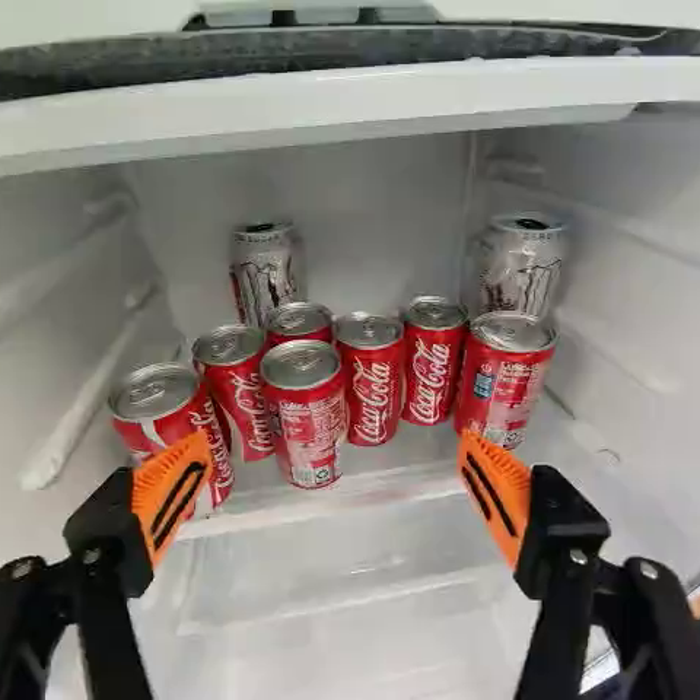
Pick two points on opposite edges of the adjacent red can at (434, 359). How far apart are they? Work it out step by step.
Real span: about 11.1 cm
Edge pixels: (434, 296), (434, 425)
Span in pixels = 425 - 296 = 129 px
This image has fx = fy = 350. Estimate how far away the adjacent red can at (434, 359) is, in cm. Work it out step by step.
Distance = focal length * real span / span in pixels = 350 * 11.1 / 129 = 30.1 cm
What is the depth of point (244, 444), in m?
0.277
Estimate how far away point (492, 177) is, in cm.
37.2
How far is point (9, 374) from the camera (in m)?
0.186
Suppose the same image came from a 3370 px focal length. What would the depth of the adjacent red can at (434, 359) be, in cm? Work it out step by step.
Distance = focal length * real span / span in pixels = 3370 * 11.1 / 129 = 290.0 cm
